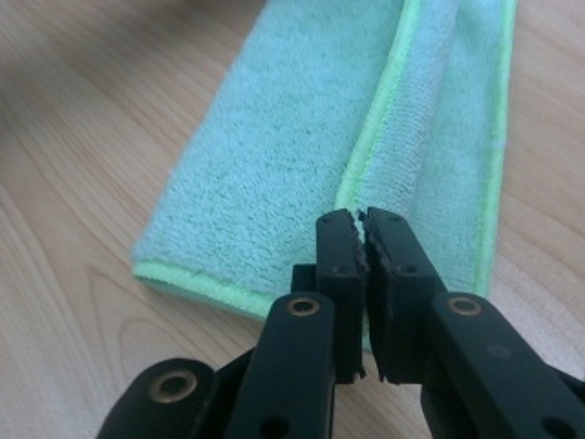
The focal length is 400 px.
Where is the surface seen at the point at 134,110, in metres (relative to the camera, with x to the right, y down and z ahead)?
(-0.080, -0.056, 0.209)

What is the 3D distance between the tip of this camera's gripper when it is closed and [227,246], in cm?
5.6

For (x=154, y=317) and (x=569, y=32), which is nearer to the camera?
(x=154, y=317)

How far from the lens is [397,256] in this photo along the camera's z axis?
80 millimetres

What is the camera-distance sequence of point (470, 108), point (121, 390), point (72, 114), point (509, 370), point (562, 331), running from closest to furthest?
point (509, 370) → point (562, 331) → point (121, 390) → point (470, 108) → point (72, 114)

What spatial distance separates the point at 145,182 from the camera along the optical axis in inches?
7.27

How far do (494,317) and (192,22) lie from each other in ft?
0.76

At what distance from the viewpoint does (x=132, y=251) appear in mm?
166

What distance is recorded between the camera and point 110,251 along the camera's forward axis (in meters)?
0.17

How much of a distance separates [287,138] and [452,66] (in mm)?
81

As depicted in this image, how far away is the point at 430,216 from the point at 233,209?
7.7 cm

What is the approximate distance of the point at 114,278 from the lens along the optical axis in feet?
0.54

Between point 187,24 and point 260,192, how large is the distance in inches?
5.25

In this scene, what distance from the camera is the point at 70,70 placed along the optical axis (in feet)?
0.77

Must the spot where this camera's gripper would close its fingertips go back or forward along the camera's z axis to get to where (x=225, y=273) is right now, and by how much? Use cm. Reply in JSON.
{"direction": "forward", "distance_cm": 3.1}

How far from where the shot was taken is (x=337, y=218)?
10.1 centimetres

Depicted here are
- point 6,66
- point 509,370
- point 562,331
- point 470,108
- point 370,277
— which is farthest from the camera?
point 6,66

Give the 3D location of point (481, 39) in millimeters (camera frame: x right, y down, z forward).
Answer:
(88, -84, 178)

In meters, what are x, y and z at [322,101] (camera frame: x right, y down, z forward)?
(0.014, -0.054, 0.180)

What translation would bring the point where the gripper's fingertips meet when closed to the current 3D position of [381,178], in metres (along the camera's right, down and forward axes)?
(0.013, -0.022, 0.021)

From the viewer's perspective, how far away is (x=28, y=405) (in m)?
0.15

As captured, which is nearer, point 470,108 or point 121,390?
point 121,390

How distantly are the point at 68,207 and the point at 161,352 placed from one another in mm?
87

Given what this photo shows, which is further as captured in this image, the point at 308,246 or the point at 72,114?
the point at 72,114

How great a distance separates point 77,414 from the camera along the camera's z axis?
0.14 meters

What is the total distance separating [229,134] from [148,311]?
8.2 centimetres

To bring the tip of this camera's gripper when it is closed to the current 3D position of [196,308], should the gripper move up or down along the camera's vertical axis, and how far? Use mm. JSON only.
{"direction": "down", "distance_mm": 25}
